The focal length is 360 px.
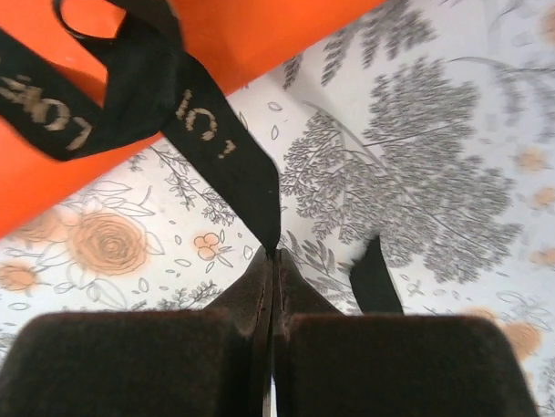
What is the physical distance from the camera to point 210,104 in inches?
5.20

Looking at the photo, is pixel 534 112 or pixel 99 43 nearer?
pixel 99 43

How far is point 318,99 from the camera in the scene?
0.17 metres

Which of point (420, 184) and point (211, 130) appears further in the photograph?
point (420, 184)

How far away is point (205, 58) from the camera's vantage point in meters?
0.13

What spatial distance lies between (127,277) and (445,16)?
0.680 feet

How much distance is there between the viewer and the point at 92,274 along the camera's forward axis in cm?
19.8

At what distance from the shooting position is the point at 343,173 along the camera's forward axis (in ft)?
0.61

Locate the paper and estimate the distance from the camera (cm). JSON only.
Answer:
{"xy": [259, 27], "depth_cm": 12.3}

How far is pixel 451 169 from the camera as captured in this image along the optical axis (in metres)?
0.19

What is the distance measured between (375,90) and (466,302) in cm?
15.7

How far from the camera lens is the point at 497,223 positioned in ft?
0.69

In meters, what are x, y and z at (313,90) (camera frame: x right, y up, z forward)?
(0.017, 0.055, 0.167)

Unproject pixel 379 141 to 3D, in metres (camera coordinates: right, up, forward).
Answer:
(0.052, 0.034, 0.181)

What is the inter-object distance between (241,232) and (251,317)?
0.397 ft

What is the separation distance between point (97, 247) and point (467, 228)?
21.0 centimetres

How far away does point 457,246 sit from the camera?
0.21m

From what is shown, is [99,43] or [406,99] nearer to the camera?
[99,43]

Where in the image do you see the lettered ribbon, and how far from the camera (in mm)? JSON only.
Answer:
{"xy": [213, 146], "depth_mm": 136}
